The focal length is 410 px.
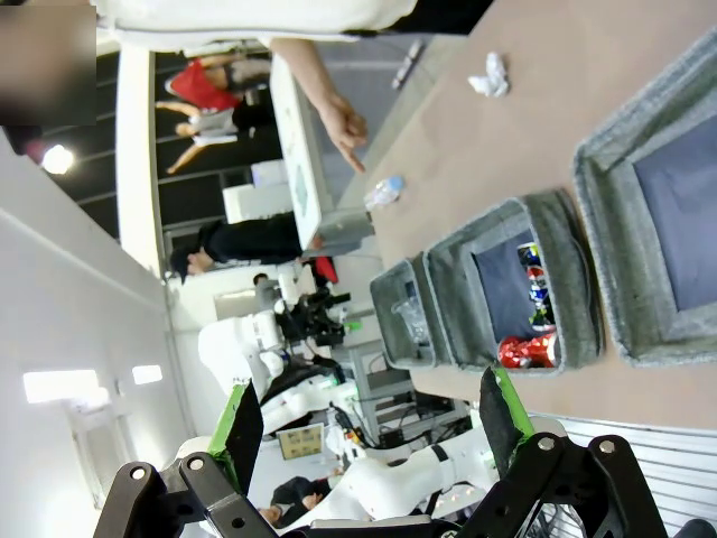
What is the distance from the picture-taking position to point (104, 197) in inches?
187.69

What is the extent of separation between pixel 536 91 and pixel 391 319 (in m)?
0.673

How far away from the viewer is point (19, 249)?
2.105m

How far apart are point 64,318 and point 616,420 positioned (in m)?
3.371

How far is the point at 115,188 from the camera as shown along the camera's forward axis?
4820 mm

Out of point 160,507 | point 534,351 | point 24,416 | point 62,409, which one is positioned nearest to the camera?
point 160,507

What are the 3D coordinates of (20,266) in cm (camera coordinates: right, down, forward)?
(-225.8, -7.6, 209.0)

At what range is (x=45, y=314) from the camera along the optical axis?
2315 mm

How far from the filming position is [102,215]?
476.7cm

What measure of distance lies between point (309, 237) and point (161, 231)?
4.067m

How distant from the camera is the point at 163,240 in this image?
209.40 inches

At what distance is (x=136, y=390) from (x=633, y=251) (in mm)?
4332

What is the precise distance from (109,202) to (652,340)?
231.03 inches

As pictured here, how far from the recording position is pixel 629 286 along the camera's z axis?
352 millimetres

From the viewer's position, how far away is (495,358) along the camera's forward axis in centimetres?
66.4

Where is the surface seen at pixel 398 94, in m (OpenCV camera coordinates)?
(0.276, -1.212, 2.533)

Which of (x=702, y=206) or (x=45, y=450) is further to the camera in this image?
(x=45, y=450)

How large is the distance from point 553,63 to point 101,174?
19.067 feet

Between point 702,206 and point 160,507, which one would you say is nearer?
point 160,507

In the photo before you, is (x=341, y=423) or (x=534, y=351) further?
(x=341, y=423)

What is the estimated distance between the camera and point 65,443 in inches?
80.51

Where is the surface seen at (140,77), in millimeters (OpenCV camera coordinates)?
(-3112, -2874, 4842)

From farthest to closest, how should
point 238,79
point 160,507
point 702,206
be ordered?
point 238,79, point 702,206, point 160,507
